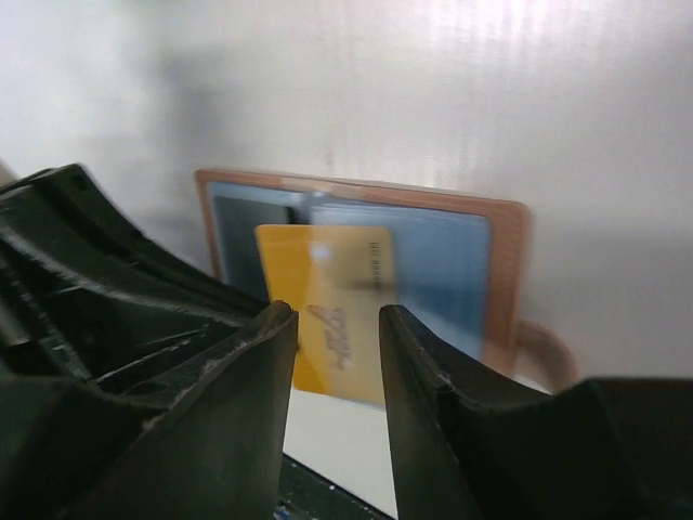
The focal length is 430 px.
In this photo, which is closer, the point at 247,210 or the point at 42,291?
the point at 42,291

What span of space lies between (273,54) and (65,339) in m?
0.13

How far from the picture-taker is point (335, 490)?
0.821 ft

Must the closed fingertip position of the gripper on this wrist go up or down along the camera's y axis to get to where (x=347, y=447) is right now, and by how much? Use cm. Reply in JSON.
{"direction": "down", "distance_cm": 8.4}

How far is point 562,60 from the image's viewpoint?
10.9cm

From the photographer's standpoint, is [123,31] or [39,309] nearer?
[39,309]

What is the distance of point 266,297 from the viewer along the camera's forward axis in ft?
0.69

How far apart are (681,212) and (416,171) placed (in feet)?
0.24

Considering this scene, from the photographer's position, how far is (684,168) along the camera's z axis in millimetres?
103

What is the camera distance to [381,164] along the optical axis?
5.96 inches

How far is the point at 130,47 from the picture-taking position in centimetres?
21.1

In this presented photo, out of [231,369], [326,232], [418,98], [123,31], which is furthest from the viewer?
[123,31]

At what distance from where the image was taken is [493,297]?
0.466 feet

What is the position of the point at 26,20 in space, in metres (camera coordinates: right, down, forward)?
(-0.197, -0.147, 0.262)

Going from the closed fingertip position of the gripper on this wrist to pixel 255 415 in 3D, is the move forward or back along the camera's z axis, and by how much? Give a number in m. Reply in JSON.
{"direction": "back", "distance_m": 0.065}

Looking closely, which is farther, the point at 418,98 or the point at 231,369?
the point at 418,98

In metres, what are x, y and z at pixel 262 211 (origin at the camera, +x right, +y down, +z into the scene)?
(-0.036, -0.020, 0.189)

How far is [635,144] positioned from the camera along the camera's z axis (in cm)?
10.7

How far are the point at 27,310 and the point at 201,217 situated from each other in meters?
0.09

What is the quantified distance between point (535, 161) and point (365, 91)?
0.06 metres

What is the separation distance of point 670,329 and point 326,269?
0.11m

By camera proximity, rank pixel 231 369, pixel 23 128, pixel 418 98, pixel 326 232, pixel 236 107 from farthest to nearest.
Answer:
pixel 23 128
pixel 236 107
pixel 326 232
pixel 418 98
pixel 231 369

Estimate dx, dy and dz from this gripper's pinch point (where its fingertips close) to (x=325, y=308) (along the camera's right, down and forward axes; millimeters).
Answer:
(-5, 3, 26)

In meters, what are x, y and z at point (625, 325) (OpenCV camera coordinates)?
(0.083, 0.020, 0.124)

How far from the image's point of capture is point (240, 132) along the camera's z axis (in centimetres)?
18.7

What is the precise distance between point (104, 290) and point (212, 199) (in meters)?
0.07

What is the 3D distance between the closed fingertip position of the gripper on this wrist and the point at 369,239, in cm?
2.9
